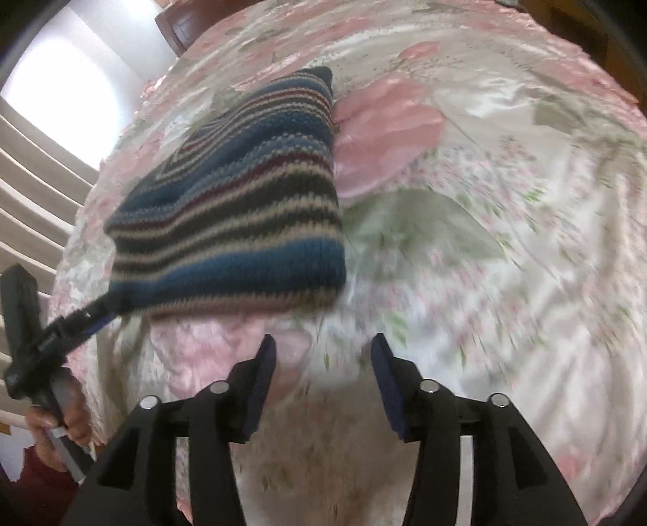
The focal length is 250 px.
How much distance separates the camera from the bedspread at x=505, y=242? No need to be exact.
Around 11 cm

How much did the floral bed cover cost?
I can't tell its price from a photo.

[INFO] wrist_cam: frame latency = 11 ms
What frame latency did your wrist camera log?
The logged frame latency was 11 ms.

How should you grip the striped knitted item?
Gently pinch a fold, without snagging the knit.

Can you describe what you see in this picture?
A striped knitted item is held by a black gripper tool above a shiny floral bedspread, with a hand on the tool at the left and two black gripper jaws in the foreground.

